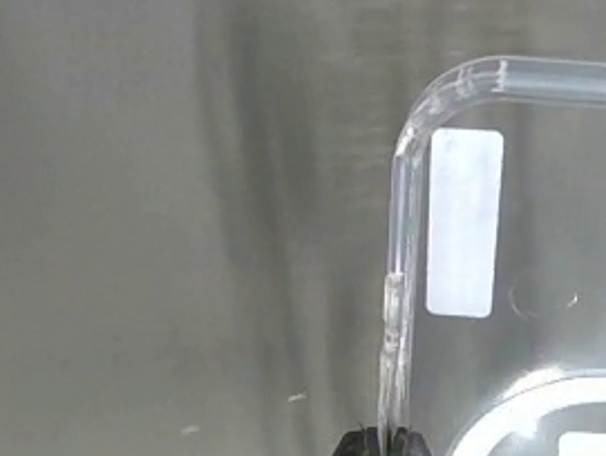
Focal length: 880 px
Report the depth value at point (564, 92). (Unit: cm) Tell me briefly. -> Along the camera's viewing axis, point (564, 92) is 15.8 centimeters out.
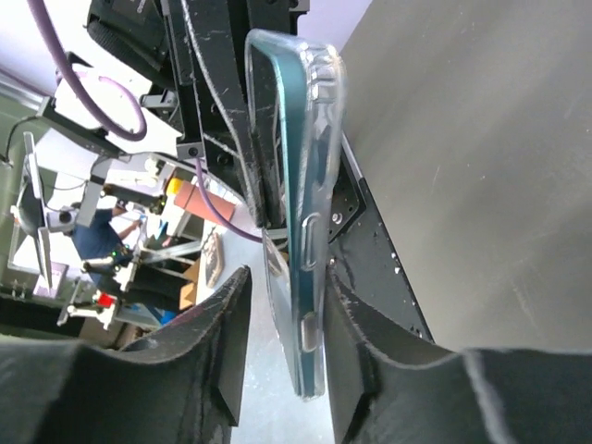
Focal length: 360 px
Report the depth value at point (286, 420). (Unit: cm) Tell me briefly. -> Along the camera's viewing axis, point (286, 420) is 40.8 centimeters out.
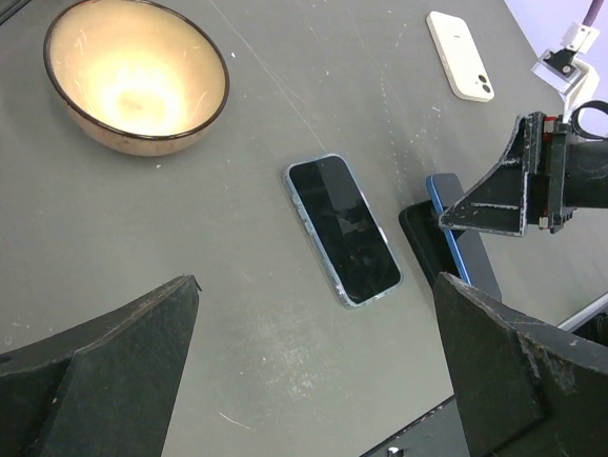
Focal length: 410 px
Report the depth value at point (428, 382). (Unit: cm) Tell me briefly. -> Along the camera's viewing axis, point (428, 382) is 38.4 centimeters out.
